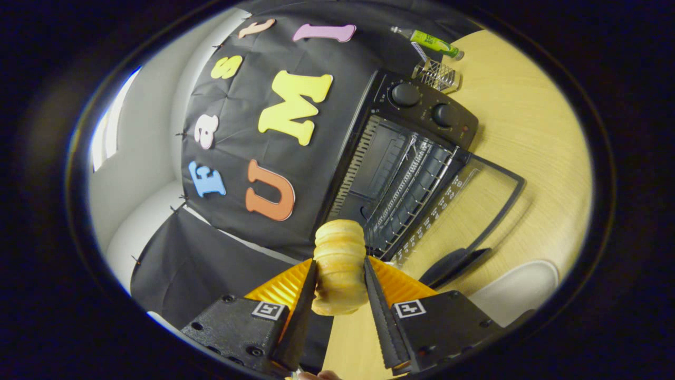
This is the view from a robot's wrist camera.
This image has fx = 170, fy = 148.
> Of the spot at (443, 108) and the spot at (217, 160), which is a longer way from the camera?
The spot at (217, 160).
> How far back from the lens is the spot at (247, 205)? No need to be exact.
893mm.
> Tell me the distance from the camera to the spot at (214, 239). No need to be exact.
870mm.
